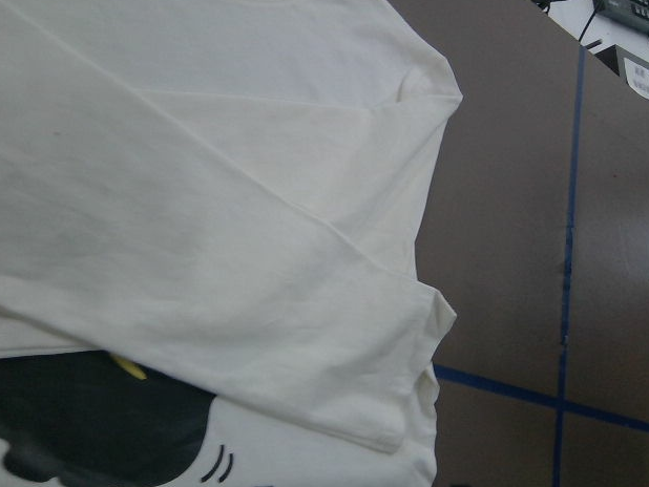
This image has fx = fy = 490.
What is the depth value of pixel (430, 200)? (Unit: mm) Answer in JSON.

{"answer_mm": 391}

How much distance separates the camera from pixel (71, 343)? (Unit: mm) Answer in JSON.

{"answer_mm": 241}

Which sits closer to the camera, pixel (276, 302) or pixel (599, 343), in this frame? Answer in JSON.

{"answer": "pixel (276, 302)"}

